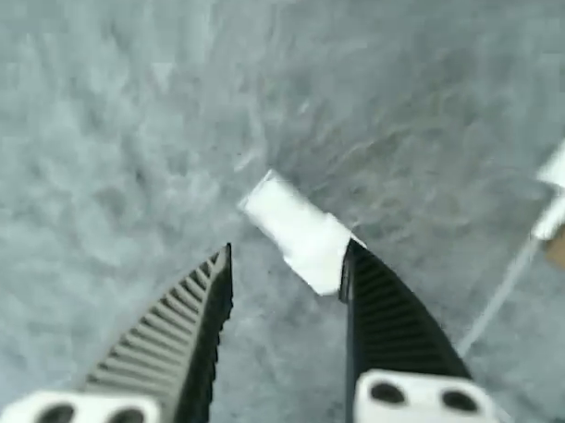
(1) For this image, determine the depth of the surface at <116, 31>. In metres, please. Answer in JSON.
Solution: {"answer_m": 0.137}
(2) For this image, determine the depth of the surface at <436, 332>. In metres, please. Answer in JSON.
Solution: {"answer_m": 0.095}
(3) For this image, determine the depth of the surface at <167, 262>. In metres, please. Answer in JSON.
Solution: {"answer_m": 0.154}
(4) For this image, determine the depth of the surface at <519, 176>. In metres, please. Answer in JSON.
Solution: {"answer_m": 0.158}
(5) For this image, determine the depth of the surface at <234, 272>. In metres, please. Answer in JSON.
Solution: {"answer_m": 0.156}
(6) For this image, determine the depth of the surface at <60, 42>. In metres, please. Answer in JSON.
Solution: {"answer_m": 0.136}
